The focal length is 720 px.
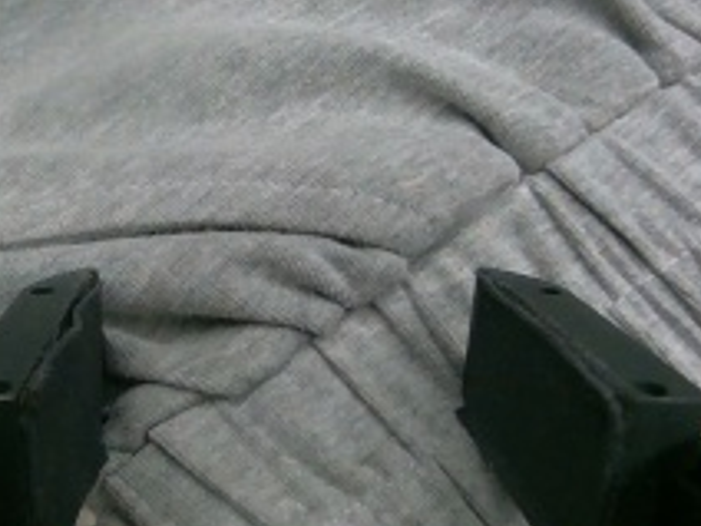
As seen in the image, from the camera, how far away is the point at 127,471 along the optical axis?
0.313 ft

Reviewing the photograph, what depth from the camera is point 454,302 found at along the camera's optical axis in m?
0.114

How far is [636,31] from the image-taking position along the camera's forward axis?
0.577 feet

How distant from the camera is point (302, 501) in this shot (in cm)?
9.5

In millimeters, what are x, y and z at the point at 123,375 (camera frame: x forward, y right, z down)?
(100, -33, 16)

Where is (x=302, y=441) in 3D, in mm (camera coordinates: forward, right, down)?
(99, -7, 25)

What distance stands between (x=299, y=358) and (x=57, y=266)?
3.8 cm

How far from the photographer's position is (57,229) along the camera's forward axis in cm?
10.6

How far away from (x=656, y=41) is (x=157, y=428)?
0.460 ft

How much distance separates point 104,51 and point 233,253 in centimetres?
6.2

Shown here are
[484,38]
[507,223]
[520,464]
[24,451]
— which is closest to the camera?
[24,451]

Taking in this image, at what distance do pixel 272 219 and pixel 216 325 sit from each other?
0.019 metres

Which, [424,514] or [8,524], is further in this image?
[424,514]

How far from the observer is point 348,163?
4.91 inches

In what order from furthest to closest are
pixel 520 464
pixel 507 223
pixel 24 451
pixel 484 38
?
pixel 484 38, pixel 507 223, pixel 520 464, pixel 24 451

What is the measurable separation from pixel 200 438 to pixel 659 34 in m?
0.139

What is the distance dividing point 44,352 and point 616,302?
89mm

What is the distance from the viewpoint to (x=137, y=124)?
0.421 ft

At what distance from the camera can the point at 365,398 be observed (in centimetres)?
10.3

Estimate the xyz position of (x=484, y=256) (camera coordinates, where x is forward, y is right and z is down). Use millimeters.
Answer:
(123, 21, -1)

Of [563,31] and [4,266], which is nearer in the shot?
[4,266]

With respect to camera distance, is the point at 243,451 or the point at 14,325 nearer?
the point at 14,325

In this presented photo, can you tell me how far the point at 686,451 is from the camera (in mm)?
73
